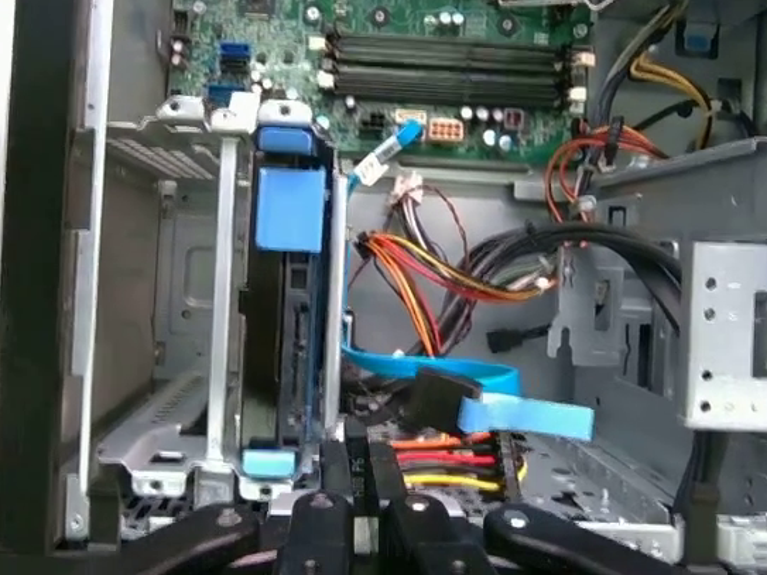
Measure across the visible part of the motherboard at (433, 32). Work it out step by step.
True size ≈ 24.3 cm
Opposite edges: (173, 32), (589, 32)
Size in pixels = 589 - 173 = 416 px
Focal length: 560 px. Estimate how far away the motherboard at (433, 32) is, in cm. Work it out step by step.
Depth = focal length * true size / size in pixels = 560 * 24.3 / 416 = 32.7 cm
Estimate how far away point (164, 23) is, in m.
0.315
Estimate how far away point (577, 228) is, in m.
0.273
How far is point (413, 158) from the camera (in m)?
0.333
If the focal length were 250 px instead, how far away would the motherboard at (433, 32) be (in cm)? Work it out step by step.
Depth = focal length * true size / size in pixels = 250 * 24.3 / 416 = 14.6 cm
